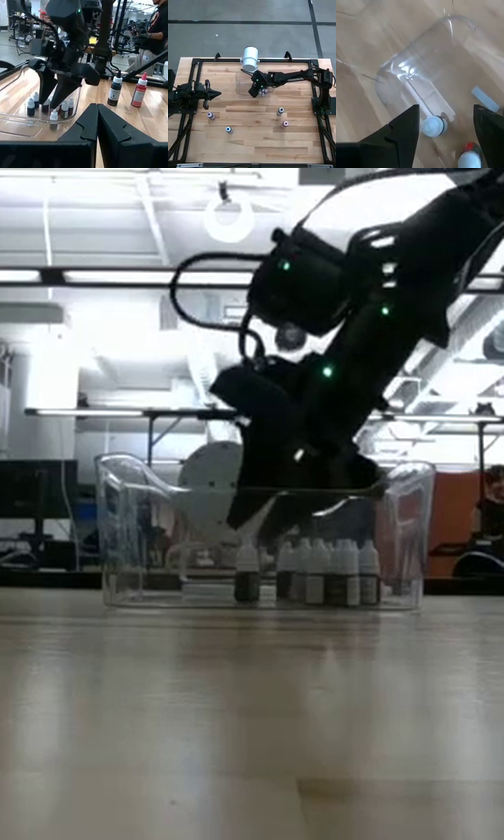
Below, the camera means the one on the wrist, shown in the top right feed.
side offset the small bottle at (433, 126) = Left by 1cm.
